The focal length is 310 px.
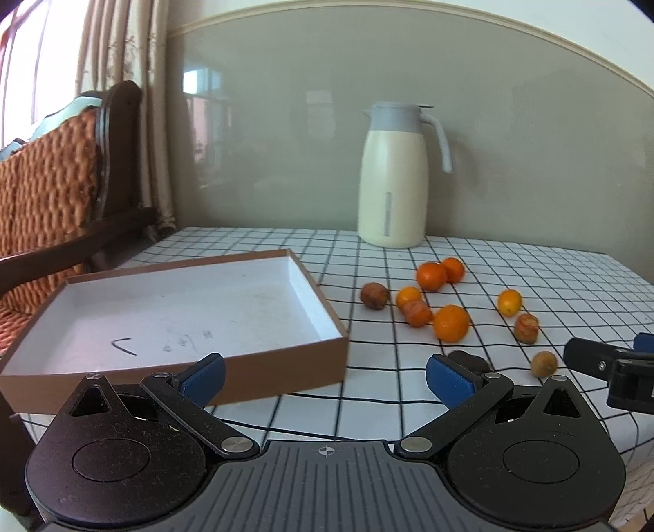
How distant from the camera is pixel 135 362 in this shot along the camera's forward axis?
0.243 meters

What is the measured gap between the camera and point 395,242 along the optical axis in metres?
0.541

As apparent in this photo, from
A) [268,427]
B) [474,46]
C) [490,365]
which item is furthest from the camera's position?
[474,46]

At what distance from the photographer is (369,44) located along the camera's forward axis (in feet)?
1.680

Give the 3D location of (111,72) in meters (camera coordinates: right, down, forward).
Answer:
(-0.561, -0.549, 0.498)

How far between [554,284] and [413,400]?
0.383m

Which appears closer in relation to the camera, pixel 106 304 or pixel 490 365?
pixel 490 365

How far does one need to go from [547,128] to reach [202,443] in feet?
2.699

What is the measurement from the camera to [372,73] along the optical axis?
541 mm

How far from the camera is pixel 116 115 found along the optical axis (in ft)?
1.615

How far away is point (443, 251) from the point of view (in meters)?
0.546

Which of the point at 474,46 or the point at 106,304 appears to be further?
the point at 474,46

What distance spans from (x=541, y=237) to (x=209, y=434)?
80.8 centimetres

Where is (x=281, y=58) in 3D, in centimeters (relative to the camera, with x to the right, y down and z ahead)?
(-10.2, -50.4, 54.7)

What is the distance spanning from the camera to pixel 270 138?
62.7cm

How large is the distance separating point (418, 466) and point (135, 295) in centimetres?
40.5

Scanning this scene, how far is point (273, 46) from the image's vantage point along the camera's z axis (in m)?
0.535

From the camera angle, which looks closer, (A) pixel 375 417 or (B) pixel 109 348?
(A) pixel 375 417

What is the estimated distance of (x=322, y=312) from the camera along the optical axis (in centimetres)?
27.8

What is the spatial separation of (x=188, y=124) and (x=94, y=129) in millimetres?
243

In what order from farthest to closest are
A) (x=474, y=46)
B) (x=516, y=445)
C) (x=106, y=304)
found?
(x=474, y=46)
(x=106, y=304)
(x=516, y=445)

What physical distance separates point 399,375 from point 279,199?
53.7cm

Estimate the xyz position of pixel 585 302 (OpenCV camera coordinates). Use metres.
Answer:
(0.410, 0.031, 0.352)
